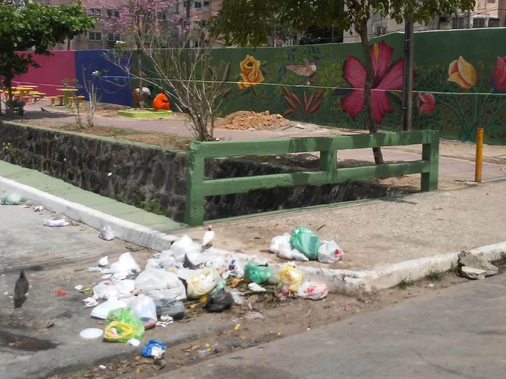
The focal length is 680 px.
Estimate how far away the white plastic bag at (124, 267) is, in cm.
635.5
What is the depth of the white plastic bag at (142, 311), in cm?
528.9
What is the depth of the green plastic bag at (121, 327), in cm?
498.4
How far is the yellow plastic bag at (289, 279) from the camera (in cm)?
590.2
